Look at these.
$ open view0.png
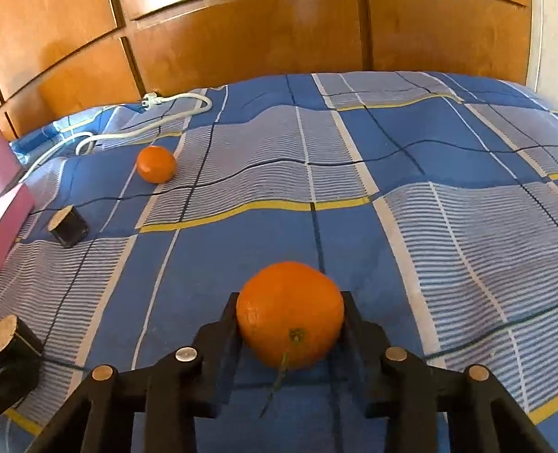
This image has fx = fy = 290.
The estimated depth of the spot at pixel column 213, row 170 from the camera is 0.23 meters.
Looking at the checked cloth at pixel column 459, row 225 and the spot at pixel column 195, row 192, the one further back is the spot at pixel column 195, row 192.
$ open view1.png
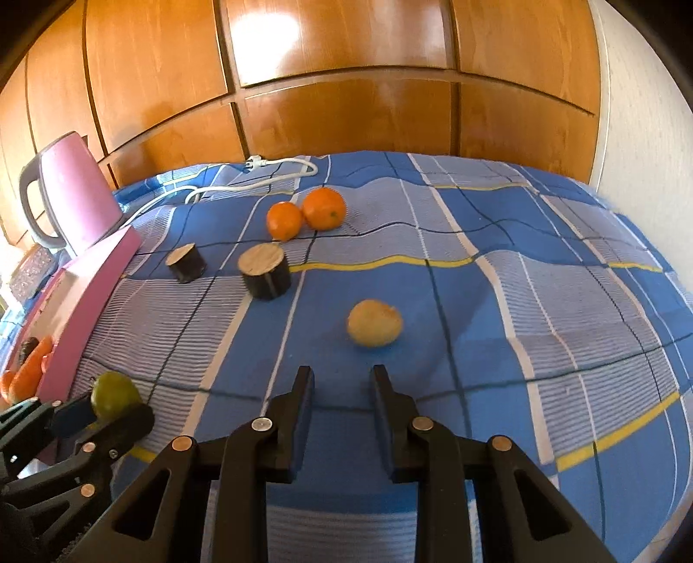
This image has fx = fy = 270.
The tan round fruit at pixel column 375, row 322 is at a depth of 0.13 meters.
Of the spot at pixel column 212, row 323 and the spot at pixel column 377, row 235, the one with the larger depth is the spot at pixel column 377, row 235.
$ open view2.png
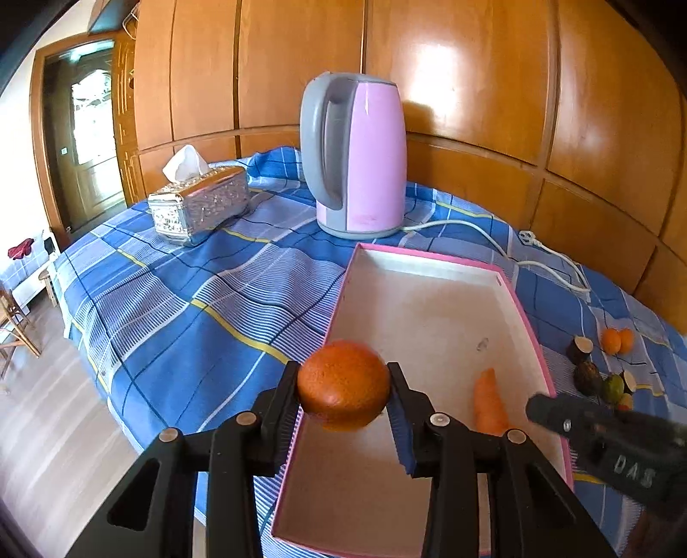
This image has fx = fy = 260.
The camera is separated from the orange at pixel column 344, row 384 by 0.09 meters.
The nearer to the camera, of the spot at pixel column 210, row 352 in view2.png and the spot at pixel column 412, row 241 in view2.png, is the spot at pixel column 210, row 352 in view2.png.
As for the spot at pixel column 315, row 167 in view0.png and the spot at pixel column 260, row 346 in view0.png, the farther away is the spot at pixel column 315, row 167 in view0.png.
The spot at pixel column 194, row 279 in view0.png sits 0.15 meters from the camera.
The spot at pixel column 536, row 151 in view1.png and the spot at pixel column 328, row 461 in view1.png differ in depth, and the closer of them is the spot at pixel column 328, row 461 in view1.png.
